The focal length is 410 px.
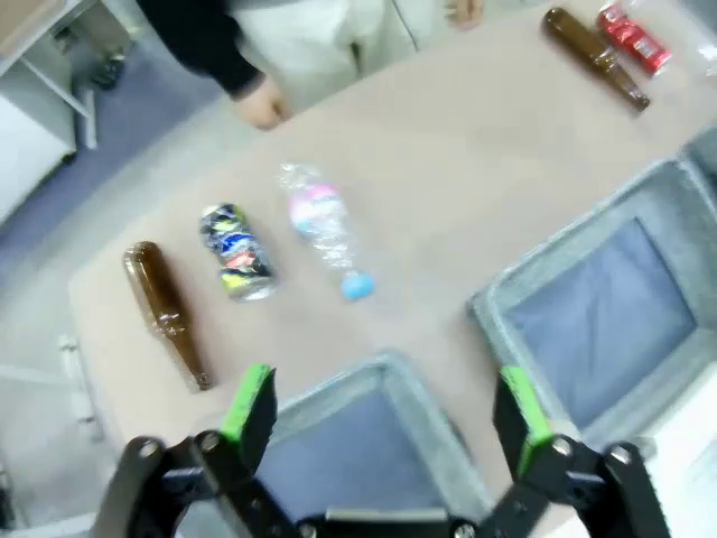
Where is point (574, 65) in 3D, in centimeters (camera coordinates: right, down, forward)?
(31.0, -30.1, 47.1)

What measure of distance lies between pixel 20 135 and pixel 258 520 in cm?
212.9

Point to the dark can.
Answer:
(236, 252)

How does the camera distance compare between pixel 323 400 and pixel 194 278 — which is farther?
pixel 194 278

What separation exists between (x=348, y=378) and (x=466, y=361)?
0.417 feet

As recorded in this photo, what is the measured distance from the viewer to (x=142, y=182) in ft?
5.08

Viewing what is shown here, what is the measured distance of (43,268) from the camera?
5.094ft

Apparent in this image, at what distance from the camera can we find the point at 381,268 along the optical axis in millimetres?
445

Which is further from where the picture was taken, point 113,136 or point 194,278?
point 113,136

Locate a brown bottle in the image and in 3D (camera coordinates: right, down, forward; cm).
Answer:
(166, 313), at (-22.3, 4.4, 43.5)

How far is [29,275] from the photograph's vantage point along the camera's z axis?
156.3 centimetres

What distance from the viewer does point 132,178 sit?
61.67 inches

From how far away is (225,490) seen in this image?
0.08m

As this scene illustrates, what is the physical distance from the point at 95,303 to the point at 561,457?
1.946 ft

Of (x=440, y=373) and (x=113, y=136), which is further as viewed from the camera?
(x=113, y=136)

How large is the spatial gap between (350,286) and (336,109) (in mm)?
241

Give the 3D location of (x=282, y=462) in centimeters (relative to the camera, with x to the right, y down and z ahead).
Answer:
(-8.2, 20.3, 40.4)

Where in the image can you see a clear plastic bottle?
(326, 230)

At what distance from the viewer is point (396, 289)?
17.21 inches

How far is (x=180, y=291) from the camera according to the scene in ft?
1.56
